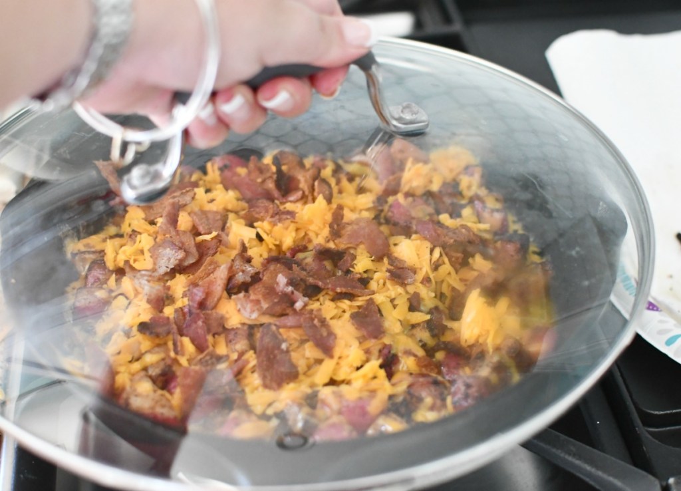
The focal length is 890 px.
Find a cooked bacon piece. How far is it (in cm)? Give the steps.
Pixel: (274, 291)
Edge pixels: (241, 313), (302, 271)
Size in pixels = √((302 - 241)² + (313 - 271)²) = 74 px
True size ≈ 3.6 cm
Distance = focal length × true size / size in pixels = 890 × 3.6 / 74 = 43.3 cm
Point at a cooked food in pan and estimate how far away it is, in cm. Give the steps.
Pixel: (313, 296)
Edge pixels: (75, 310), (548, 279)
Size in pixels = √((548 - 75)² + (310 - 279)²) = 474 px
True size ≈ 23.8 cm
Distance = focal length × true size / size in pixels = 890 × 23.8 / 474 = 44.7 cm
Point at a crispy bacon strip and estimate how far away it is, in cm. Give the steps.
Pixel: (274, 358)
Edge pixels: (266, 324), (279, 387)
Size in pixels = √((279 - 266)² + (387 - 324)²) = 64 px
True size ≈ 3.0 cm
Distance = focal length × true size / size in pixels = 890 × 3.0 / 64 = 41.7 cm
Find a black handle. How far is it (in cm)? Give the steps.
Pixel: (289, 73)
Edge pixels: (175, 94), (375, 58)
Size in pixels = √((375 - 175)² + (94 - 58)²) = 203 px
True size ≈ 10.0 cm
Distance = focal length × true size / size in pixels = 890 × 10.0 / 203 = 43.8 cm
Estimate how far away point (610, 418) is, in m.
0.513
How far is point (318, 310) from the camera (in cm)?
43.6
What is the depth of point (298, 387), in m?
0.409
